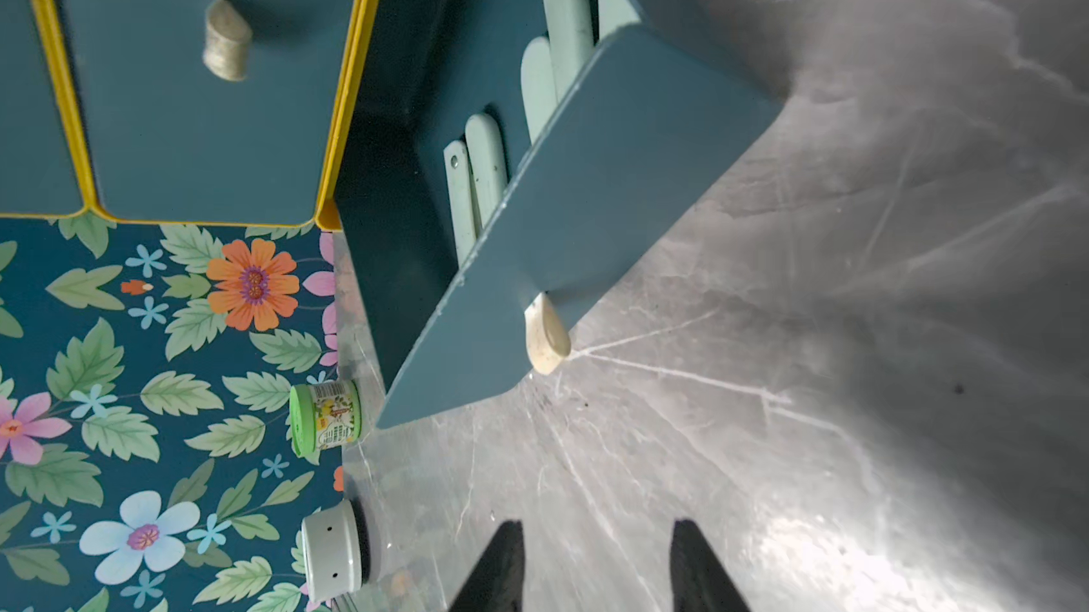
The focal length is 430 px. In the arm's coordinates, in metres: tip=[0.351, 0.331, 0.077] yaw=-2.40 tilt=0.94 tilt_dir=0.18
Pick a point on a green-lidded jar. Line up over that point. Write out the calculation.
Green-lidded jar: at (326, 407)
Going straight down, the gripper lands at: (738, 468)
Error right in the picture ≈ -0.426 m
Error up in the picture ≈ -0.060 m (measured parallel to the ground, though from here the point appears above the landing spot)
Picture right, in the arm's axes = (cos(yaw), sin(yaw)) = (cos(-2.40), sin(-2.40)) = (-0.737, -0.675)
Picture up, in the arm's axes = (-sin(yaw), cos(yaw)) = (0.675, -0.737)
Move = error right × picture right + error up × picture up = -0.426 × (-0.737, -0.675) + (-0.060) × (0.675, -0.737) = (0.273, 0.332) m
Goal = tip + move = (0.351, 0.331) + (0.273, 0.332) = (0.624, 0.663) m
Distance to move = √(0.273² + 0.332²) = 0.430 m
Lined up before moving (within 0.02 m)? 0.430 ≥ 0.02, so no
